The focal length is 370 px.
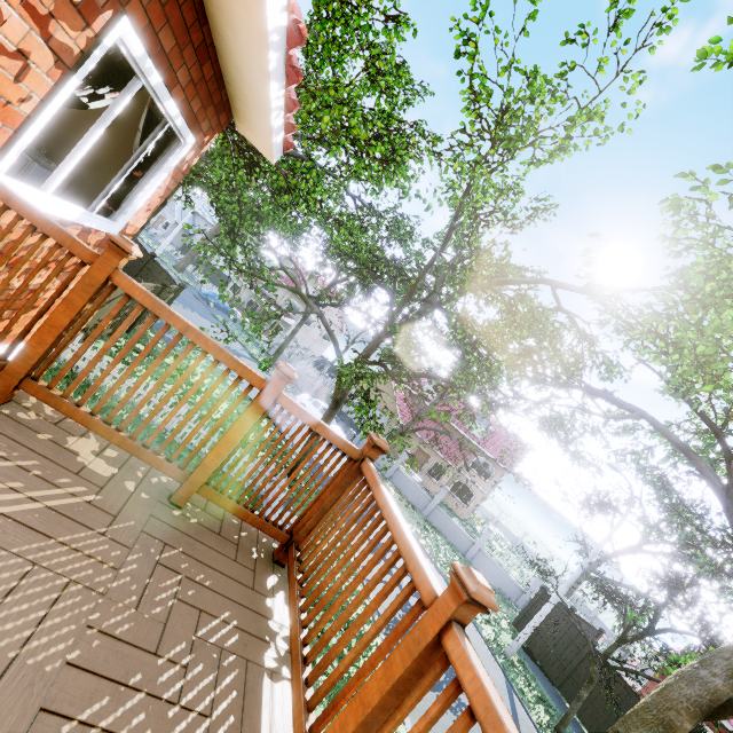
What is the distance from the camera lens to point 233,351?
2620 cm

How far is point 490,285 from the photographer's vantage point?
12.0 m

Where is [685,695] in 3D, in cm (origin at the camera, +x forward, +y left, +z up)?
(459, -399, -412)

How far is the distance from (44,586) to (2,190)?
182 cm

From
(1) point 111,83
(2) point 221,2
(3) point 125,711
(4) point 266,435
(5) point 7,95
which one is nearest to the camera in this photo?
(3) point 125,711

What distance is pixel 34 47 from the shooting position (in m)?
1.96

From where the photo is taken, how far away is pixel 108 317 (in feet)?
6.58

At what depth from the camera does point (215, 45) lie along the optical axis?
3.21 meters

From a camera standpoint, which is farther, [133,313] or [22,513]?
[133,313]

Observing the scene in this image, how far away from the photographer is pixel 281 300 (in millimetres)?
41656

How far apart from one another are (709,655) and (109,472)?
718 cm

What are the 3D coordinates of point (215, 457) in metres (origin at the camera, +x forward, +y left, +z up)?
(2.26, 0.93, -0.56)

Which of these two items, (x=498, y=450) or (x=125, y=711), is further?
(x=498, y=450)

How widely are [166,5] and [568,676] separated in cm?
2270

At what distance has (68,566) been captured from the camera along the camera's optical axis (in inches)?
59.4

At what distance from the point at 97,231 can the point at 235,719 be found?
14.2 feet

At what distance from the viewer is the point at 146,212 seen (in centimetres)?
444

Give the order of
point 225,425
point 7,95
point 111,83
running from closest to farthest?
point 7,95 → point 111,83 → point 225,425

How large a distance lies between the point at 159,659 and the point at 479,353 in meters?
11.7

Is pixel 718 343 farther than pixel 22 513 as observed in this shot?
Yes

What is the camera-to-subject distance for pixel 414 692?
1.21 m

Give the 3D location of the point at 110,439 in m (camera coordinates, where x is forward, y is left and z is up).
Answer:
(2.11, 1.47, -0.42)

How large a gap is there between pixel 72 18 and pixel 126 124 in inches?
107
